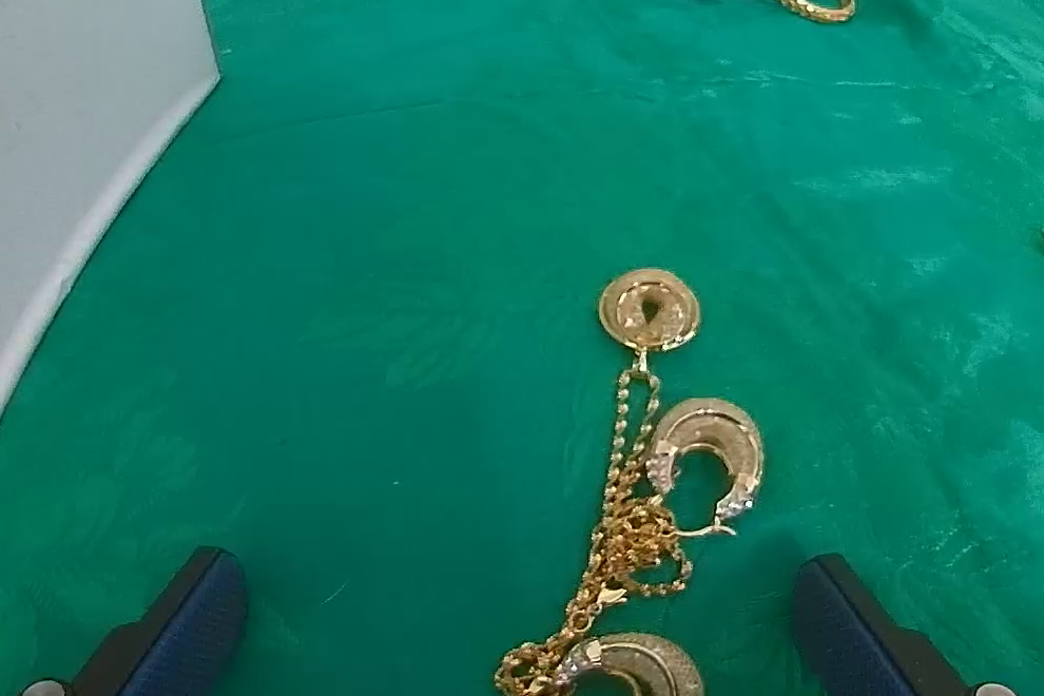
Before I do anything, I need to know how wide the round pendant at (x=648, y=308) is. Roughly 2.3 cm.
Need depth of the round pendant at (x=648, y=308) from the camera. Roughly 14.2 cm.
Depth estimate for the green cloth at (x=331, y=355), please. Roughly 14.1 cm.
